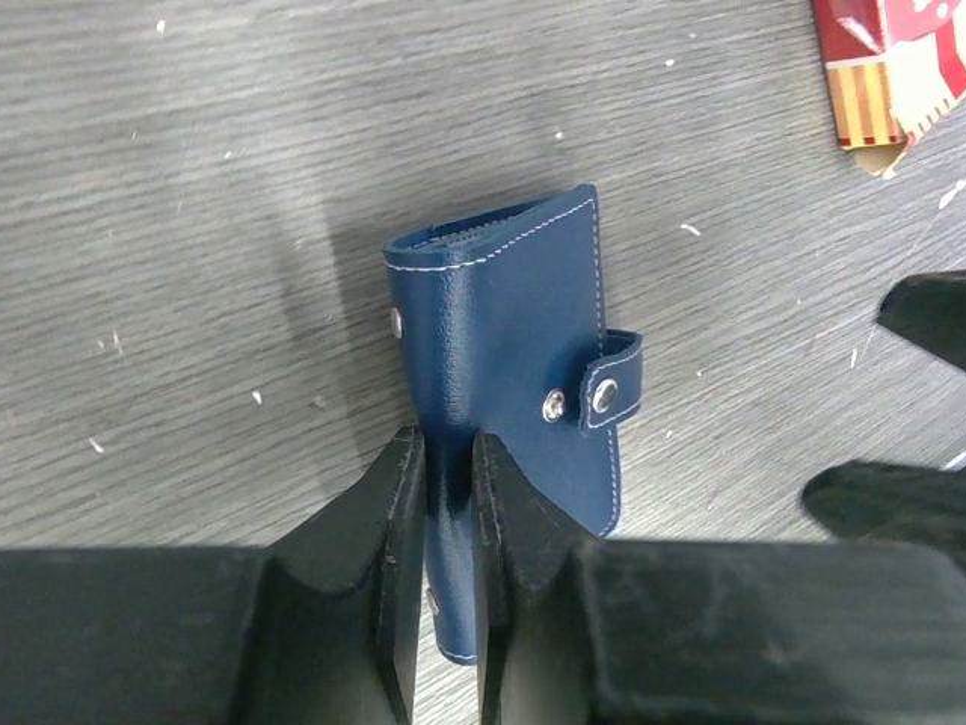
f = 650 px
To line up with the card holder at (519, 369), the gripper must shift right.
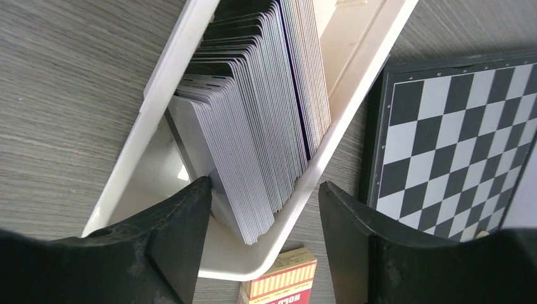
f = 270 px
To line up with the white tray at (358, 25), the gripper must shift right.
